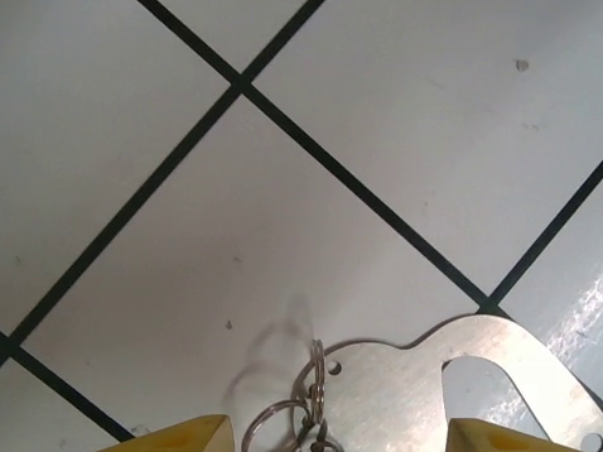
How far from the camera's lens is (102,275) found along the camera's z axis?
0.145m

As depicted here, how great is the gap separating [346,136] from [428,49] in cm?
3.6

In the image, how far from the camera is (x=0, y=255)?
14.4cm

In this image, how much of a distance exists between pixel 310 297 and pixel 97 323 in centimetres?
6.2

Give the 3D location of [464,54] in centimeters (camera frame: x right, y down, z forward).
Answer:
(5.0, -5.2, 15.2)

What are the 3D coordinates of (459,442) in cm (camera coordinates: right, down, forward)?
(2.7, 3.7, 8.1)

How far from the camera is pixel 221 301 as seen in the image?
147 mm

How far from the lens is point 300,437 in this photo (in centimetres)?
14.7

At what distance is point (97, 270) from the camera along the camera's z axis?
0.477ft

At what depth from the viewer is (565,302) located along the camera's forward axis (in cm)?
15.2

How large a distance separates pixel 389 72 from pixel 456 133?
27 millimetres

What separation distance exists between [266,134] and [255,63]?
0.81 inches

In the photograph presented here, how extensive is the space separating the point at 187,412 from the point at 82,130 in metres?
0.086

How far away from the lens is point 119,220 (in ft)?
0.479

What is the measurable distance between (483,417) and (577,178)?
81mm

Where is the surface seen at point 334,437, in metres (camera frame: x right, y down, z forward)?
(0.010, 0.064, 0.147)

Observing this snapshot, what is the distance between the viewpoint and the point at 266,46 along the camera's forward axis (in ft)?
0.489

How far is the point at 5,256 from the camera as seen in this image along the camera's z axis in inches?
5.68
